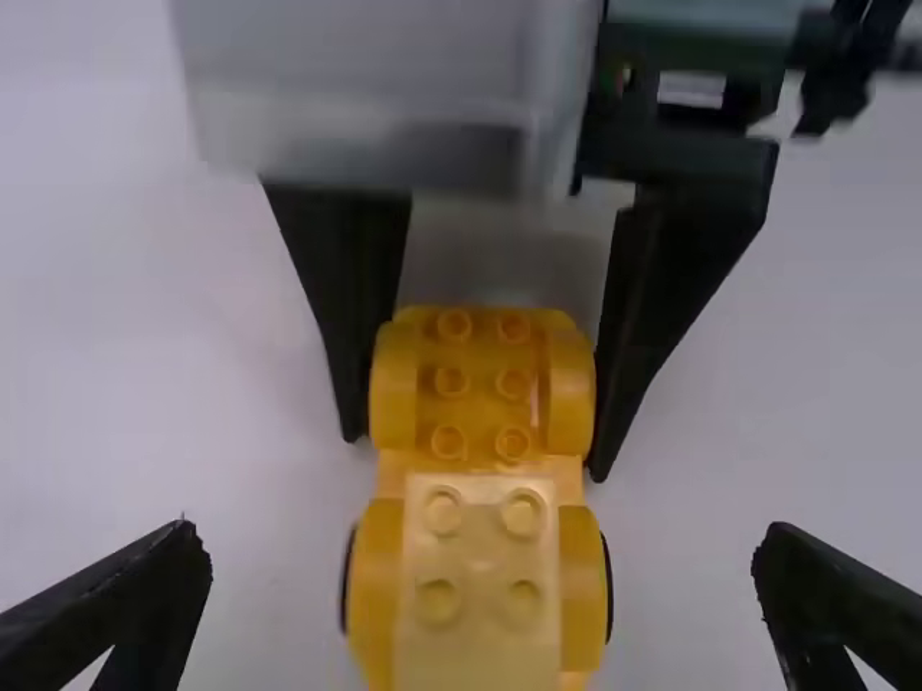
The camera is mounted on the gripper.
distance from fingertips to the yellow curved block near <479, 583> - 3 centimetres.
